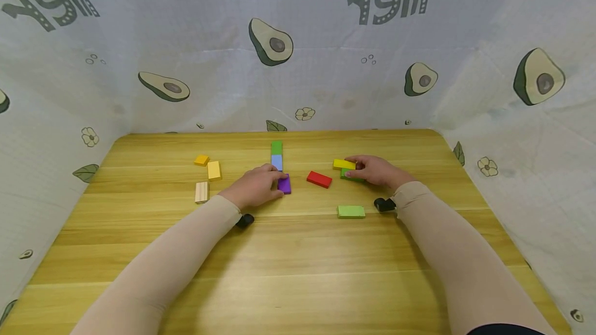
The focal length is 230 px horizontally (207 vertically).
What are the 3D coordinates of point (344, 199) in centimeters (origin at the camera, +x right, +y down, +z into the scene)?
(11.4, 8.8, 56.0)

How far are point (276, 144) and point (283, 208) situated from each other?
21.6cm

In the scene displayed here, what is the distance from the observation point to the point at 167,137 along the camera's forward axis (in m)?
0.672

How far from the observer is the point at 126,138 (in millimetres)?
649

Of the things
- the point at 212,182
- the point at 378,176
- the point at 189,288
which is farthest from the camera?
the point at 212,182

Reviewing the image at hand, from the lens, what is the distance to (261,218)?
525 mm

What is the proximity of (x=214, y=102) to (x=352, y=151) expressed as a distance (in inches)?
16.05

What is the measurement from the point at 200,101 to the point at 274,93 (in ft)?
0.634

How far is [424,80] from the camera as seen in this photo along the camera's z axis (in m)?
0.576

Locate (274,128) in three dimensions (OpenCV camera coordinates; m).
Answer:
(-0.071, -0.134, 0.694)

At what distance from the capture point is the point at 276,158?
0.617 meters

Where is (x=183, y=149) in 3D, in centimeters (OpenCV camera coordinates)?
(-32.7, -5.6, 64.1)

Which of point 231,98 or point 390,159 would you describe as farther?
point 390,159

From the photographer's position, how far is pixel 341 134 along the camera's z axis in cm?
70.2

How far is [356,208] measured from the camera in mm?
533

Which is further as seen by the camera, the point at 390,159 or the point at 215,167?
the point at 390,159

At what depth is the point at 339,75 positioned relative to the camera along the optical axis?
0.550m

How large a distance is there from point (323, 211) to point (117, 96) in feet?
1.923

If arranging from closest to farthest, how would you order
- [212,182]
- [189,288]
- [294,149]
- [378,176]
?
[189,288] → [378,176] → [212,182] → [294,149]

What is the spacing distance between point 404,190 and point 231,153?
451 millimetres

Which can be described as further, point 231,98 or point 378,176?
point 231,98

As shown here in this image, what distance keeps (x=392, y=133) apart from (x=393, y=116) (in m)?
0.061

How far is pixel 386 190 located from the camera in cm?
57.6
